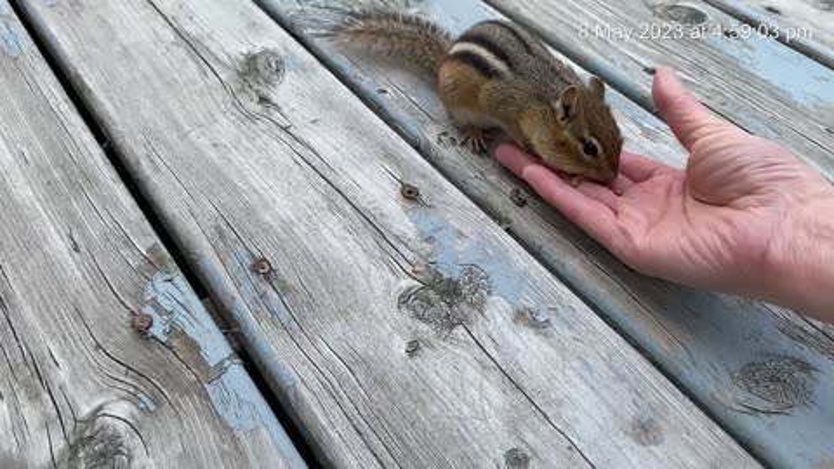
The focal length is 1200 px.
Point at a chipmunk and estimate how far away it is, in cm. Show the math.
Position in the image: (503, 87)
Edge pixels: (357, 14), (617, 150)
Span in pixels = √((617 − 357)² + (150 − 14)²) = 293 px
True span ≈ 16.7 cm
Distance from the camera = focal length × true span / span in pixels = 1200 × 16.7 / 293 = 68.4 cm
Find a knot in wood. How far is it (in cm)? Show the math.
Position in the image: (449, 299)
Edge pixels: (409, 311), (489, 285)
Span in pixels = √((489 − 409)² + (311 − 285)²) = 84 px
True span ≈ 3.9 cm
Distance from the camera = focal length × true span / span in pixels = 1200 × 3.9 / 84 = 55.7 cm
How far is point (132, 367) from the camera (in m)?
0.518
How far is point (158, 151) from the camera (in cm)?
61.5
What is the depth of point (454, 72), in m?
0.669
